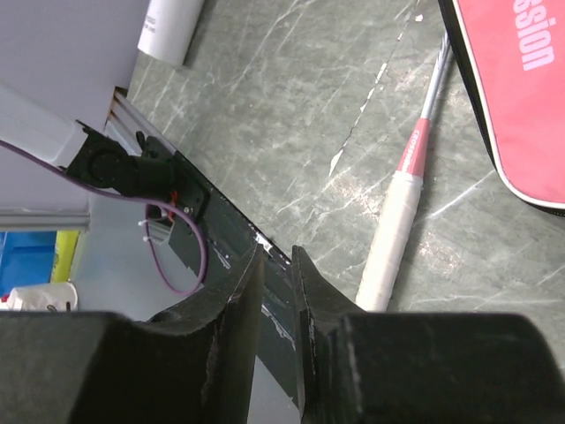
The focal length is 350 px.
- Along the gripper's axis, how far is the pink bag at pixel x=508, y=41 ahead of the jaws (inches)?
- ~5.4 inches.
- how far left-right is the black zipper relative to the hand
Measure in inches.
- Right: 5.1 inches.
- Lateral offset, tool tip to the pink bag (inches)?
- Right: 5.6 inches.
- Would a 8 inches advance of the TCP along its approach vector fall short of the black zipper? Answer yes or no.
- No.
